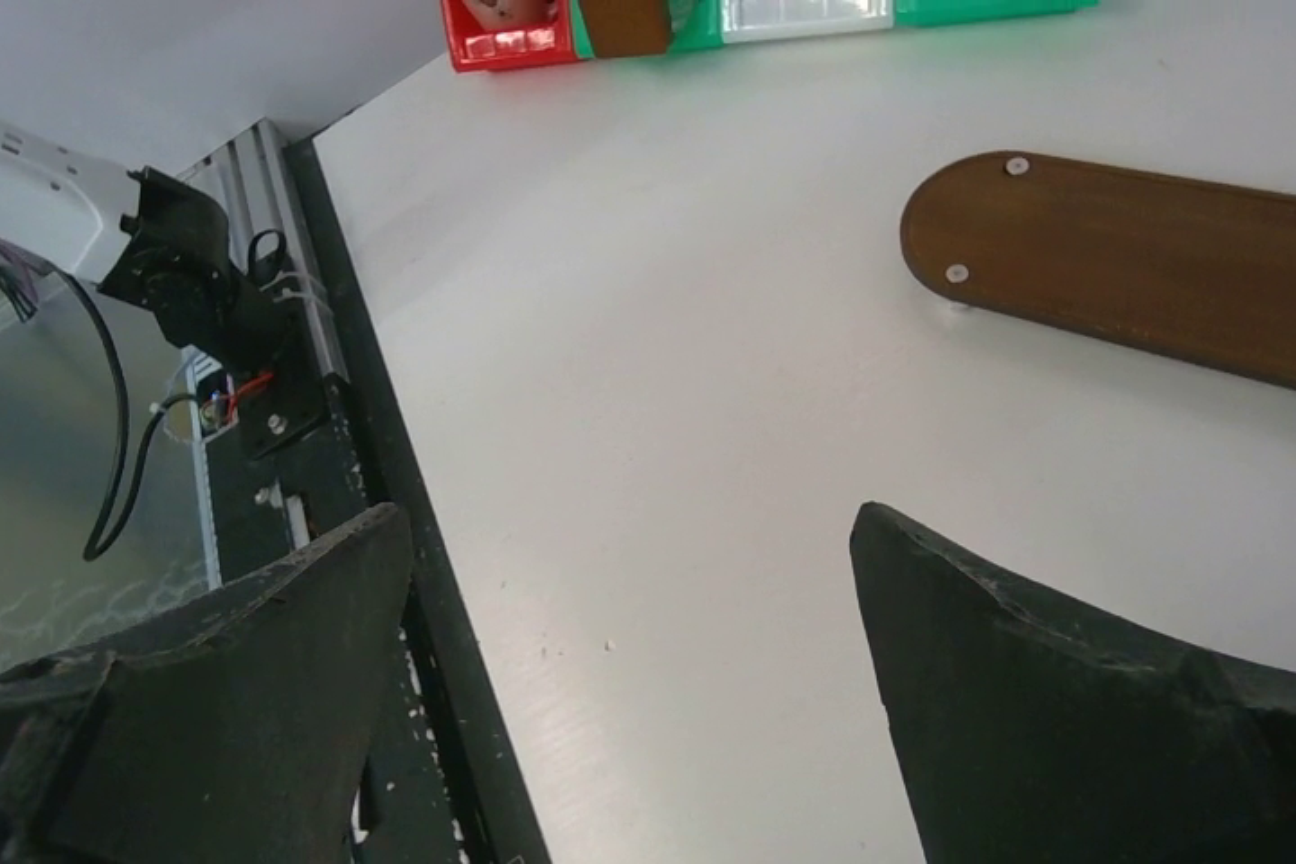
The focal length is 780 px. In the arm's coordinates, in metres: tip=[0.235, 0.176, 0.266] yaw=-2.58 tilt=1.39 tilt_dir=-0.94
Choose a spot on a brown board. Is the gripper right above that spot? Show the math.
Brown board: pixel (1230, 278)
Spot straight below the gripper: (832, 707)
Gap right in the picture ≈ 0.211 m
Gap up in the picture ≈ 0.180 m
Picture right, in the arm's axes = (cos(yaw), sin(yaw)) = (cos(-2.58), sin(-2.58)) = (-0.846, -0.533)
Picture up, in the arm's axes = (-sin(yaw), cos(yaw)) = (0.533, -0.846)
Move = gap right * picture right + gap up * picture up = 0.211 * (-0.846, -0.533) + 0.180 * (0.533, -0.846) = (-0.083, -0.265) m
Target = tip + move = (0.235, 0.176) + (-0.083, -0.265) = (0.152, -0.089) m
Length of the move = sqrt((-0.083)^2 + (-0.265)^2) = 0.278 m
Lined up (within 0.02 m)? 0.278 >= 0.02, so no
